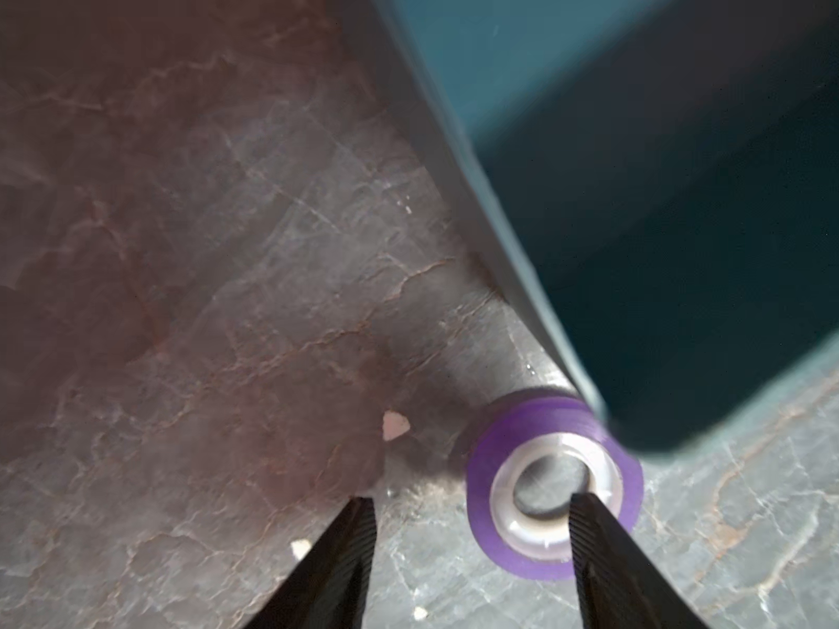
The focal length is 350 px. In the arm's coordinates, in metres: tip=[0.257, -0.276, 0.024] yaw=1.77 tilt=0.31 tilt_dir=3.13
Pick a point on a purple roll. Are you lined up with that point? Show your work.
Purple roll: pixel (487, 490)
Spot straight below the gripper: (470, 491)
Offset right in the image ≈ 0.005 m
Offset up in the image ≈ 0.000 m
Image right, in the arm's axes = (cos(yaw), sin(yaw)) = (cos(1.77), sin(1.77)) = (-0.198, 0.980)
Image up, in the arm's axes = (-sin(yaw), cos(yaw)) = (-0.980, -0.198)
Move = offset right * image right + offset up * image up = 0.005 * (-0.198, 0.980) + 0.000 * (-0.980, -0.198) = (-0.001, 0.005) m
Target = tip + move = (0.257, -0.276) + (-0.001, 0.005) = (0.256, -0.271) m
Distance to move = sqrt((-0.001)^2 + 0.005^2) = 0.005 m
Lined up (within 0.02 m)? 0.005 < 0.02, so yes
